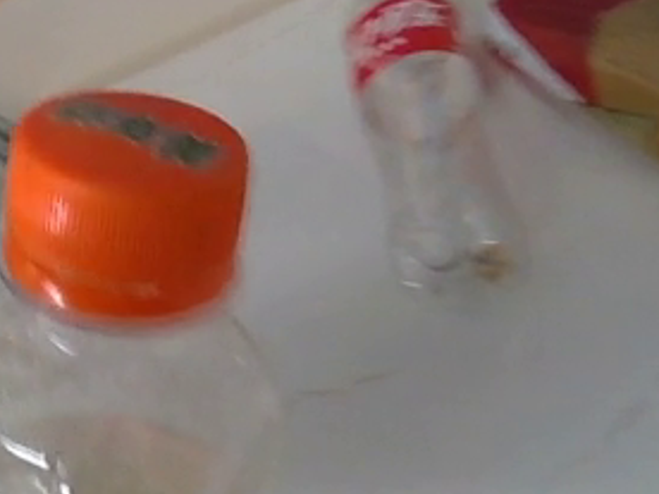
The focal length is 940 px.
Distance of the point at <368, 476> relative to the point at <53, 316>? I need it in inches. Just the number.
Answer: 14.3
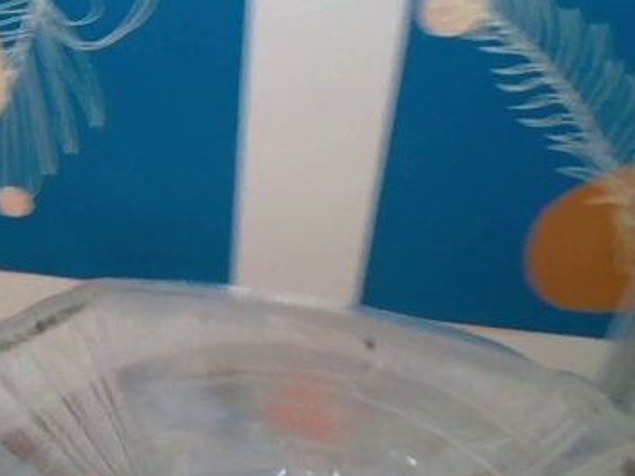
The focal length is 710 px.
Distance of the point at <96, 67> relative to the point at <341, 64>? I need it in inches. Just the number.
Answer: 8.2
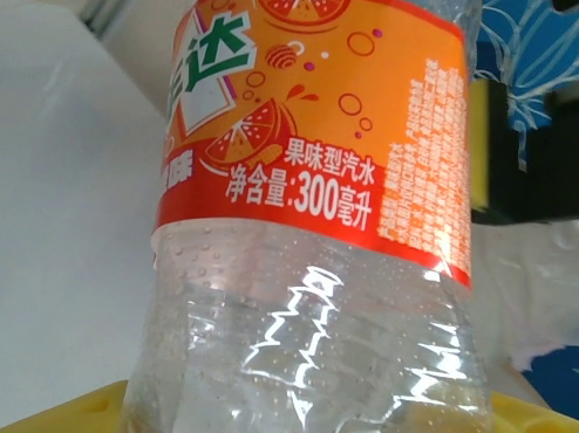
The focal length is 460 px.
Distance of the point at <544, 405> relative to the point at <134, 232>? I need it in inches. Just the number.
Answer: 24.5
